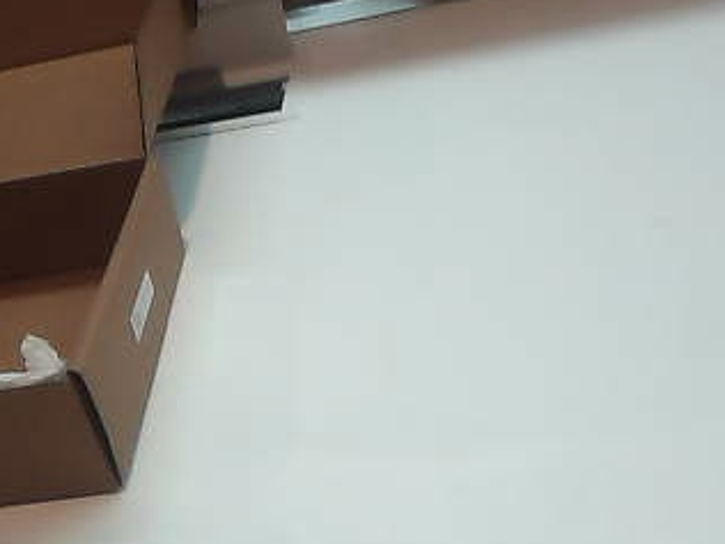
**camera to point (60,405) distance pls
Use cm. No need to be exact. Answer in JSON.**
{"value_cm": 39}

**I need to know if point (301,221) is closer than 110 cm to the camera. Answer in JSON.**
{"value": true}

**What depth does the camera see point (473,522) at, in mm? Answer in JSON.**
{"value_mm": 376}

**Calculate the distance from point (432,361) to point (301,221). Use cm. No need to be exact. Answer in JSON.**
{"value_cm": 15}

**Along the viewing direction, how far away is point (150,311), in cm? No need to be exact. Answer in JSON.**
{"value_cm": 49}

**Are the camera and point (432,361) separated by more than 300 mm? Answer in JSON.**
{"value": true}

